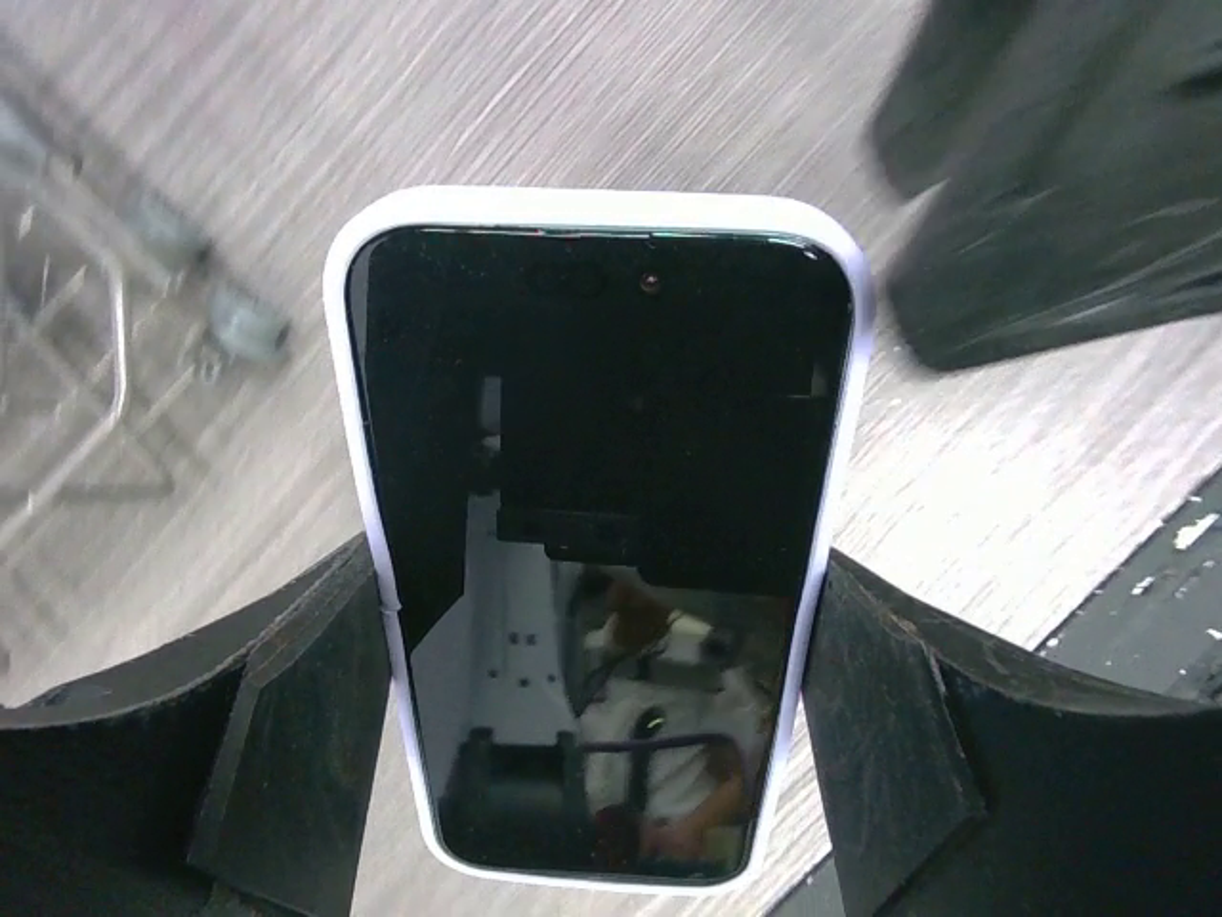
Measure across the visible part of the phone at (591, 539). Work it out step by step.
Real size: about 7.3 cm
Edges: (367, 533), (826, 547)
Size in the image = sqrt((826 - 367)^2 + (547 - 533)^2) = 459 px
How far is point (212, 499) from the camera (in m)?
0.29
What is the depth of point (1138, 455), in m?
0.26
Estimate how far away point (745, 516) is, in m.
0.11
